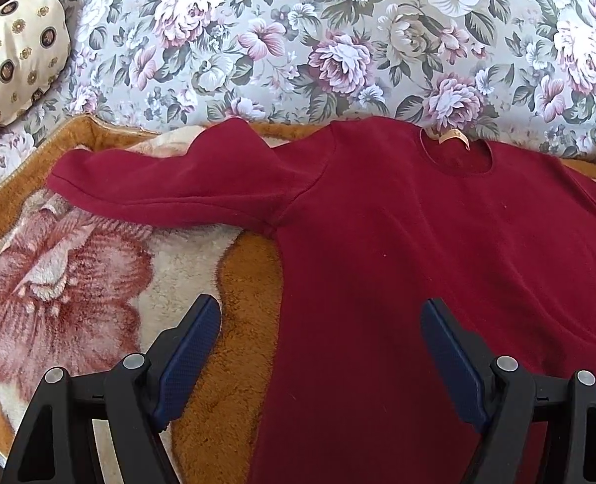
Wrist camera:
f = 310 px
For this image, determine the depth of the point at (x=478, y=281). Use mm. 180 millimeters
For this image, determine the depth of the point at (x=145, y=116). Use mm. 418 millimeters
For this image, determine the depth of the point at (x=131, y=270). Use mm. 223 millimeters
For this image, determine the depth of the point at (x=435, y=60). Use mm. 302 millimeters
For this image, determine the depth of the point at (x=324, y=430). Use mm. 133 millimeters
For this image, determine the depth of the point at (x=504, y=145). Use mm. 316 millimeters
